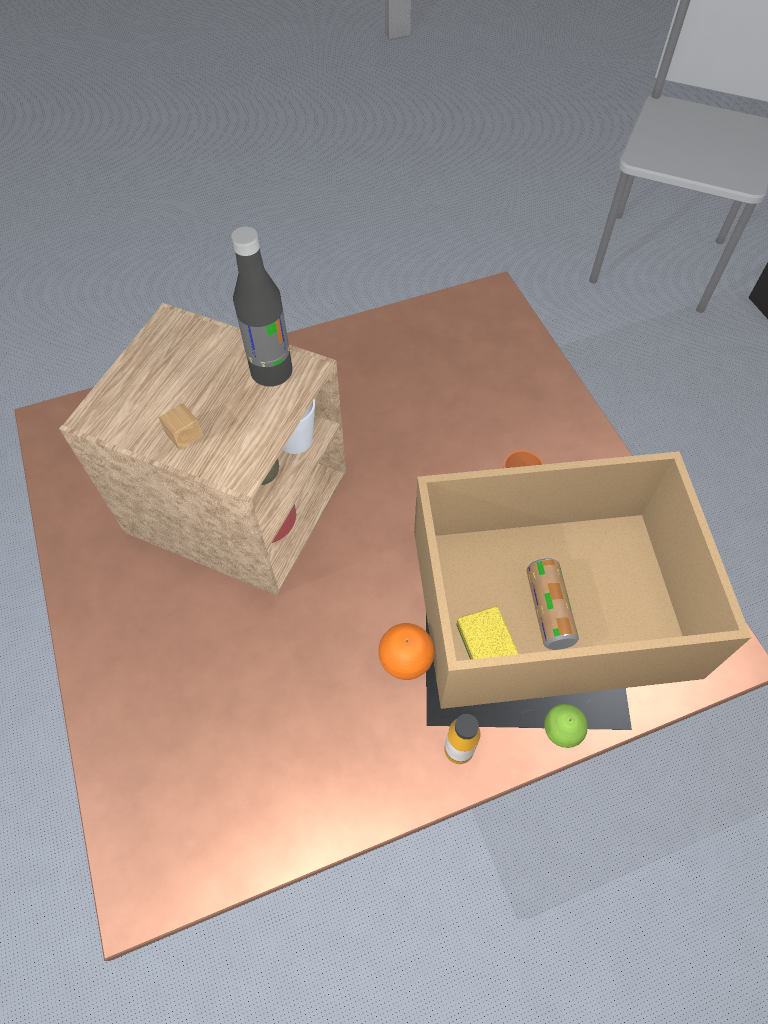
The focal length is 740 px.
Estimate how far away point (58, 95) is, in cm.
326.6
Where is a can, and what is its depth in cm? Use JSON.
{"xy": [552, 604], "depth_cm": 111.9}
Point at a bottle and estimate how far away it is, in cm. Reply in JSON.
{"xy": [260, 313], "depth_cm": 92.4}
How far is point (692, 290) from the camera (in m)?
2.619
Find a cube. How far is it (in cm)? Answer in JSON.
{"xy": [181, 426], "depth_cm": 96.0}
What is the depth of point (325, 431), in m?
1.175
